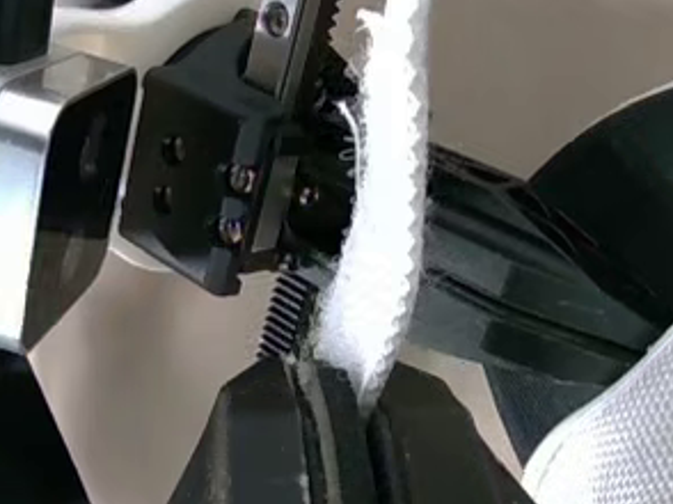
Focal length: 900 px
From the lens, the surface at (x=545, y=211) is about 164 millimetres away.
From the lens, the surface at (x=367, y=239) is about 81 millimetres away.
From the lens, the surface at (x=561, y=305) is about 156 millimetres away.
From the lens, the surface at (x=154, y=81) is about 165 millimetres away.
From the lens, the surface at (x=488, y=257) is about 157 millimetres away.
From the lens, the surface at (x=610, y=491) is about 129 millimetres away.
